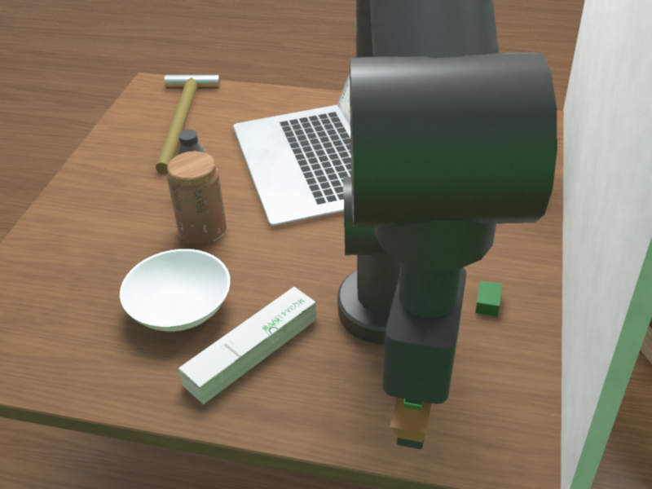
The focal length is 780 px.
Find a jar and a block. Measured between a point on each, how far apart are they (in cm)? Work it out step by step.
Jar: at (196, 197), depth ≈ 116.9 cm
Block: at (488, 298), depth ≈ 109.9 cm
Offset across the image ≈ 44.7 cm
Depth offset = 116.9 − 109.9 = 7.0 cm
Straight-line distance = √(offset across the image² + depth offset²) = √(44.7² + 7.0²) = 45.2 cm
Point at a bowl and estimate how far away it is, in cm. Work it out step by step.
Position in the image: (175, 289)
Edges: (121, 290), (227, 290)
Size in pixels = 227 − 121 = 106 px
Real size ≈ 15.1 cm
Depth = focal length × real size / size in pixels = 780 × 15.1 / 106 = 111.1 cm
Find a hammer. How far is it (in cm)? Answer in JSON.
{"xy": [182, 111], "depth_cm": 149.3}
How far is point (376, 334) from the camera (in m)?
1.054
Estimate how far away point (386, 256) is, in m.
0.994
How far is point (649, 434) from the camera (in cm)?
177.8
